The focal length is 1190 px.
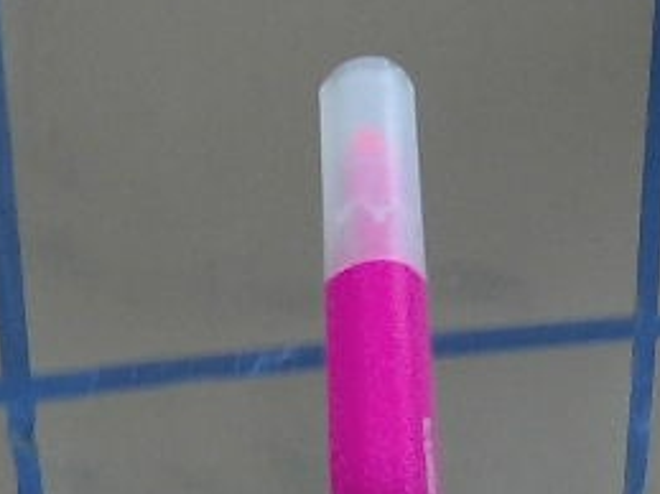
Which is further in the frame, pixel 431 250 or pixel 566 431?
pixel 566 431

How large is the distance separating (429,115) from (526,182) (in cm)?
4.6

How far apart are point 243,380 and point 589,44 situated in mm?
173

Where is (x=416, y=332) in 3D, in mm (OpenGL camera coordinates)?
(13, -12, -172)

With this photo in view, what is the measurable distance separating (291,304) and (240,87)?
3.10 inches

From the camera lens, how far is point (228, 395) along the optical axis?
0.426 m

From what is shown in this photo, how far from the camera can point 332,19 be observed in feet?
1.336

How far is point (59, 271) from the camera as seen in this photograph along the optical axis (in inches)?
15.75

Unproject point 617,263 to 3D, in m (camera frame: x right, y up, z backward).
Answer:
(0.110, -0.007, -0.456)

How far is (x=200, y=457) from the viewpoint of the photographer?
428 mm

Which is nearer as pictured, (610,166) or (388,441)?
(388,441)

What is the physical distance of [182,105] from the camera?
1.311 ft

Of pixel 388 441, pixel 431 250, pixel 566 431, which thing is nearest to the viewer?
pixel 388 441

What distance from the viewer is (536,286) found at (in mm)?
449

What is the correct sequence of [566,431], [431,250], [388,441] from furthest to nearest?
[566,431]
[431,250]
[388,441]

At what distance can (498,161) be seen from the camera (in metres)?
0.434

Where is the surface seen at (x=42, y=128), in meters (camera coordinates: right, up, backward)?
(-0.094, 0.038, -0.389)

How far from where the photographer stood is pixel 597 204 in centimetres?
44.8

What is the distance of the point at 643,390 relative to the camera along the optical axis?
0.471m

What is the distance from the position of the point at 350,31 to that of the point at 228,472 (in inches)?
6.45

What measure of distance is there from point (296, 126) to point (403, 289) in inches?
9.55

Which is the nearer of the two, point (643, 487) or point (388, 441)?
point (388, 441)

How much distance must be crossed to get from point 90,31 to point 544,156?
0.550 feet
